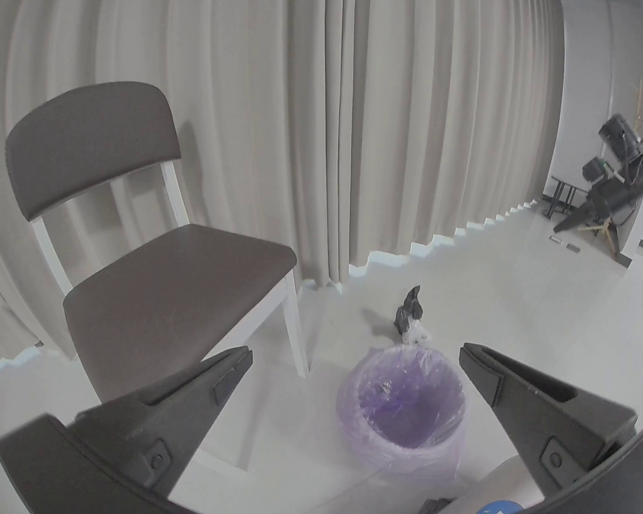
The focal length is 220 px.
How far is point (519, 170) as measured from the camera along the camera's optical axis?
141.1 cm

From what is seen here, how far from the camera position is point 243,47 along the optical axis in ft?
1.508

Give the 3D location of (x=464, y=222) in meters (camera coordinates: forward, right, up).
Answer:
(1.326, 0.972, 0.227)

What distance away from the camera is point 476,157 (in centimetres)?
107.0

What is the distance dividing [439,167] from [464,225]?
2.041 ft

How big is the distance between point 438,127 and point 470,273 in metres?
0.754

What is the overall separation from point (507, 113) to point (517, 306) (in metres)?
1.219

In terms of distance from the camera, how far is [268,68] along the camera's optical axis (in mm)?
495

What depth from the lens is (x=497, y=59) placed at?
0.768m

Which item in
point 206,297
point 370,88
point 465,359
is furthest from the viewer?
point 370,88

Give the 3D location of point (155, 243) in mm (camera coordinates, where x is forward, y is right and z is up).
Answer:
(463, -388, 26)

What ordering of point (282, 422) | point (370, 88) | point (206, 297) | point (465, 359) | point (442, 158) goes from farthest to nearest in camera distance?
1. point (442, 158)
2. point (370, 88)
3. point (282, 422)
4. point (206, 297)
5. point (465, 359)

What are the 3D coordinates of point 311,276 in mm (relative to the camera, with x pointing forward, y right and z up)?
(970, -43, -86)

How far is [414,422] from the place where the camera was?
426 millimetres

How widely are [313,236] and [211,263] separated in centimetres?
50.0

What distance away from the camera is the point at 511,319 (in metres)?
0.730

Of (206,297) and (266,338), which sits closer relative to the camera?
(206,297)

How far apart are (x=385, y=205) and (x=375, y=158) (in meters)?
0.260

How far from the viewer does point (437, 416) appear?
13.55 inches

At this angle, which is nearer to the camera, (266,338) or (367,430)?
(367,430)

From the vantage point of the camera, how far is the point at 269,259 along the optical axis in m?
0.395

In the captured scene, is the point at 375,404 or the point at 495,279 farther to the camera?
the point at 495,279

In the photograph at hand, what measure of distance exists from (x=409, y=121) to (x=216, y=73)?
0.732m
